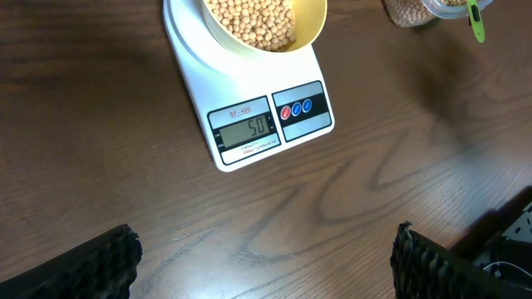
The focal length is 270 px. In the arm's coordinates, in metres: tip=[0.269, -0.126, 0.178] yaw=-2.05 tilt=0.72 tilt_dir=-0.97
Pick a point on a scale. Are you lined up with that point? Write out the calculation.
Scale: at (261, 102)
Going straight down, the gripper lands at: (193, 211)
Offset right in the picture ≈ 0.061 m
Offset up in the picture ≈ 0.114 m
Picture right, in the arm's axes = (cos(yaw), sin(yaw)) = (cos(-2.05), sin(-2.05)) = (-0.461, -0.887)
Picture up, in the arm's axes = (-sin(yaw), cos(yaw)) = (0.887, -0.461)
Move = offset right × picture right + offset up × picture up = 0.061 × (-0.461, -0.887) + 0.114 × (0.887, -0.461) = (0.073, -0.107) m
Target = tip + move = (0.269, -0.126) + (0.073, -0.107) = (0.342, -0.233) m
Length of the move = √(0.073² + (-0.107)²) = 0.130 m
Lined up (within 0.02 m)? 0.130 ≥ 0.02, so no
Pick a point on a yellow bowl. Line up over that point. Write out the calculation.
Yellow bowl: at (311, 23)
Going straight down, the gripper lands at: (193, 211)
Offset right in the picture ≈ 0.090 m
Offset up in the picture ≈ 0.181 m
Picture right, in the arm's axes = (cos(yaw), sin(yaw)) = (cos(-2.05), sin(-2.05)) = (-0.461, -0.887)
Picture up, in the arm's axes = (-sin(yaw), cos(yaw)) = (0.887, -0.461)
Move = offset right × picture right + offset up × picture up = 0.090 × (-0.461, -0.887) + 0.181 × (0.887, -0.461) = (0.119, -0.163) m
Target = tip + move = (0.269, -0.126) + (0.119, -0.163) = (0.388, -0.289) m
Length of the move = √(0.119² + (-0.163)²) = 0.202 m
Lined up already (within 0.02 m)? 0.202 ≥ 0.02, so no
